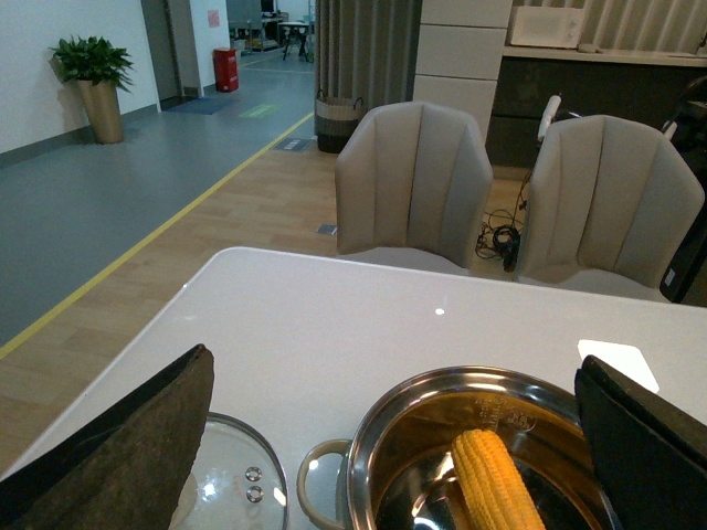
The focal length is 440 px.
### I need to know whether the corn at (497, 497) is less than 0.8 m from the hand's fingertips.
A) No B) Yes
B

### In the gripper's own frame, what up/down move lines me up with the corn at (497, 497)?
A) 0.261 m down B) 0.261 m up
A

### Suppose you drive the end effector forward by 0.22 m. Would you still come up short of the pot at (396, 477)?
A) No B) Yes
A

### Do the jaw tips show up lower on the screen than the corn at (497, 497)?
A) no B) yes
A

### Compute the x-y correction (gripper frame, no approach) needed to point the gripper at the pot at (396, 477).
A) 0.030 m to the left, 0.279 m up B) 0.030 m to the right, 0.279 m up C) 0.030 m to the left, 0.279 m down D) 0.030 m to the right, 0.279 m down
D

